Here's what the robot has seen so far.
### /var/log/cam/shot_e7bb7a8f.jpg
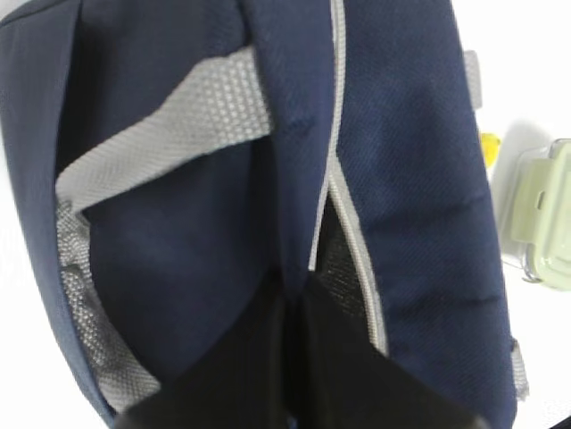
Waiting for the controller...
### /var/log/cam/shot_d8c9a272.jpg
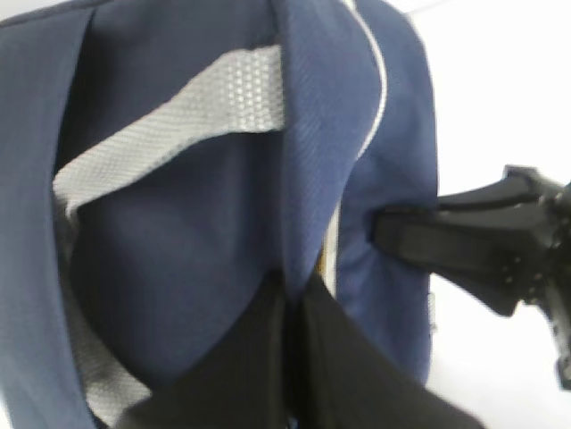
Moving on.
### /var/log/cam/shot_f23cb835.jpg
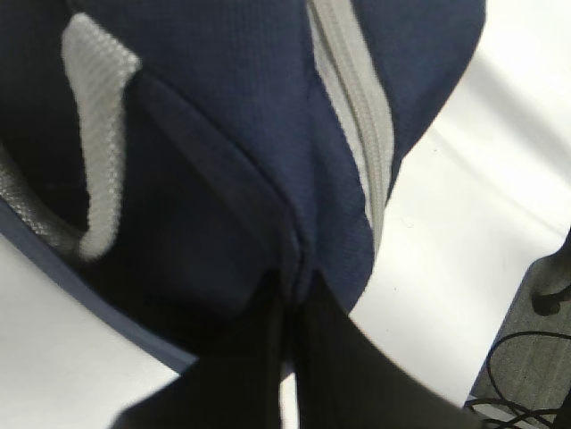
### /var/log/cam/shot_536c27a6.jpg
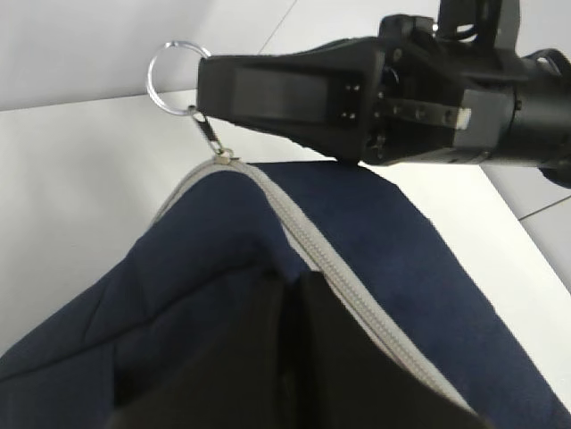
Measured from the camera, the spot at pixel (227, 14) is 39.5 cm away.
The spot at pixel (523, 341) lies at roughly 55.7 cm from the camera.
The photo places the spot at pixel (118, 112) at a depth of 39.7 cm.
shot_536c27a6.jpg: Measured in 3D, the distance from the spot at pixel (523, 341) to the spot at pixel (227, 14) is 51.8 cm.
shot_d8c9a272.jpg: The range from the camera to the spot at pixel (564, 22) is 60.3 cm.
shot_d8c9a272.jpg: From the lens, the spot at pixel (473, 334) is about 78.5 cm away.
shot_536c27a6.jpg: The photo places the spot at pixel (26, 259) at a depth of 29.6 cm.
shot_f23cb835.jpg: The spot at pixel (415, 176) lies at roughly 39.6 cm from the camera.
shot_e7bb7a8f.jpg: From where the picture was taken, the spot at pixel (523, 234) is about 45.1 cm away.
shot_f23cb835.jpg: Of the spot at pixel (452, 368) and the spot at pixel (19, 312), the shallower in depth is the spot at pixel (19, 312).
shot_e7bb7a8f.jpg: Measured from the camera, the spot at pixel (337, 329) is 8.6 cm away.
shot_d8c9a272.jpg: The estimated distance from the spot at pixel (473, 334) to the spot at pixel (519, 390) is 12.3 cm.
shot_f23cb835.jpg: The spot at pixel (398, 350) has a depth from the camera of 34.0 cm.
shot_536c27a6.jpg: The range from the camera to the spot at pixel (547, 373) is 55.1 cm.
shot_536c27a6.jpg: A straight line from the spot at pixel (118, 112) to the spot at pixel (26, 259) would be 15.7 cm long.
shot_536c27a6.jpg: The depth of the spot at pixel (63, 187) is 33.5 cm.
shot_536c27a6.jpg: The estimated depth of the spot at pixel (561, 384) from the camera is 55.6 cm.
